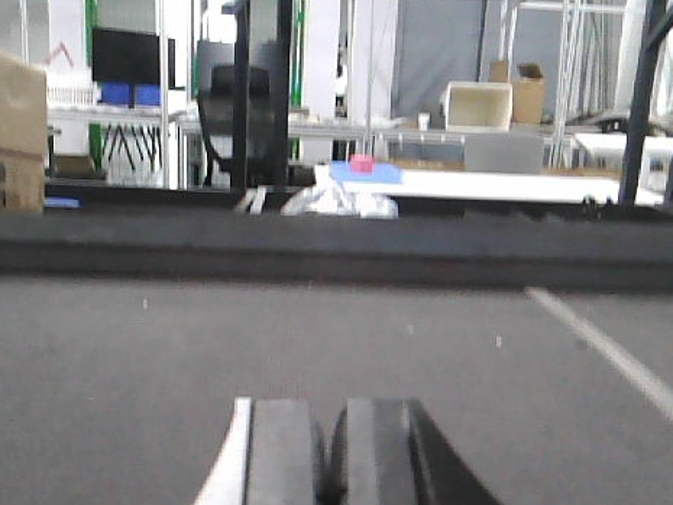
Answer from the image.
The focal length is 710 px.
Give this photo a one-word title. Workshop
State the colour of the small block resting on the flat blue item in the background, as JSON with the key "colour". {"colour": "pink"}
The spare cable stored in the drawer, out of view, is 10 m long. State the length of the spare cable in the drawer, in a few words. 10 m
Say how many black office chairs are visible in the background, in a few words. One chair
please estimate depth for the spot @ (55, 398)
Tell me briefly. About 599 millimeters.
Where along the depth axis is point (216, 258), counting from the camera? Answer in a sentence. It's 989 millimeters away.
